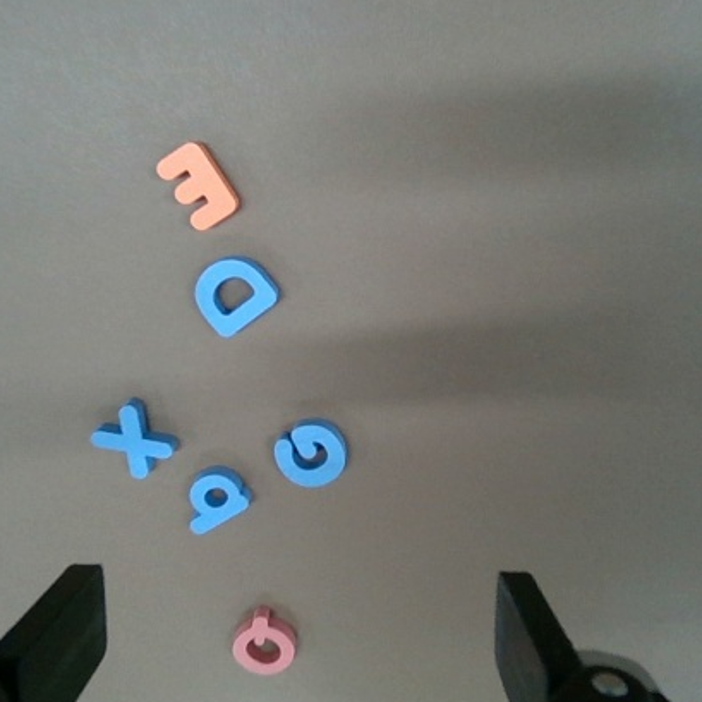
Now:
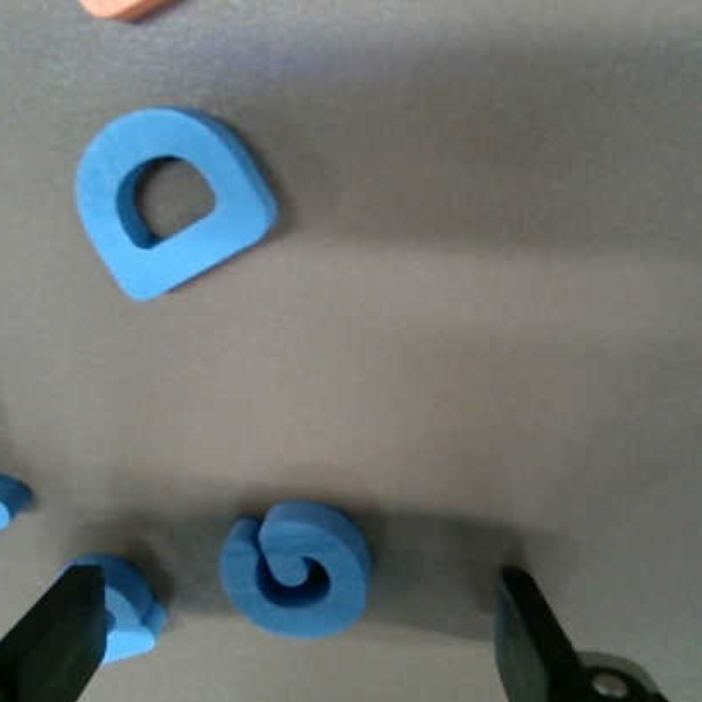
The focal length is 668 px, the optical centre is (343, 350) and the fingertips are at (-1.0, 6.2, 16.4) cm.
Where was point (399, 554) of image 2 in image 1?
[357, 434]
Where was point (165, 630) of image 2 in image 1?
[252, 496]
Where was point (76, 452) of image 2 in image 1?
[199, 414]
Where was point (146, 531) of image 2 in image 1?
[236, 448]
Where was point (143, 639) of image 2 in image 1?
[242, 502]
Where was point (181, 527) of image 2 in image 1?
[253, 442]
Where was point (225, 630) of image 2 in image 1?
[281, 492]
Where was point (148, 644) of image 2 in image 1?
[245, 505]
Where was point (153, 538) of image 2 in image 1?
[240, 451]
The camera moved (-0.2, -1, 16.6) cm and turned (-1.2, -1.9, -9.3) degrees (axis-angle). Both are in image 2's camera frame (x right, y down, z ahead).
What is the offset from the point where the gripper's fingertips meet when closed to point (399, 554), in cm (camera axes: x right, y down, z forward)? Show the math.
Same point in image 1: (357, 434)
Lens distortion: small
With the camera's turn undone = (357, 434) rotated by (1.2, 1.9, 9.3) degrees = (366, 423)
Disparity in y = 423 - 554 = -131 px
Pixels from centre = 423 - 350 = 73 px
Depth = (focal length * move down - pixels from centre * move ahead) / disparity = (668 * (-1) - 73 * 16.6) / (-131) = (-668 - 1211.8) / (-131) = -1879.8 / (-131) = 14.3 cm
Right of the camera = (x - centre x) * depth / focal length = (399 - 343) * 14.3 / 668 = 1.2 cm
Down from the camera = (y - centre y) * depth / focal length = (554 - 350) * 14.3 / 668 = 4.4 cm
Offset = (right, down, depth) - fingertips = (1.2, 4.4, 14.3) - (-1.0, 6.2, 16.4) = (2.2, -1.8, -2.1) cm
Between the fingers? no
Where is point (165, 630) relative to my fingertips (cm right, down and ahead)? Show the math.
Same point in image 1: (252, 496)
Lens distortion: small
With the camera's turn undone = (252, 496) rotated by (1.2, 1.9, 9.3) degrees = (254, 466)
Disparity in y = 466 - 630 = -164 px
Pixels from centre = 466 - 350 = 116 px
Depth = (focal length * move down - pixels from centre * move ahead) / disparity = (668 * (-1) - 116 * 16.6) / (-164) = (-668 - 1925.6) / (-164) = -2593.6 / (-164) = 15.8 cm
Right of the camera = (x - centre x) * depth / focal length = (165 - 343) * 15.8 / 668 = -4.2 cm
Down from the camera = (y - centre y) * depth / focal length = (630 - 350) * 15.8 / 668 = 6.6 cm
Offset = (right, down, depth) - fingertips = (-4.2, 6.6, 15.8) - (-1.0, 6.2, 16.4) = (-3.2, 0.4, -0.6) cm
Between the fingers? maybe
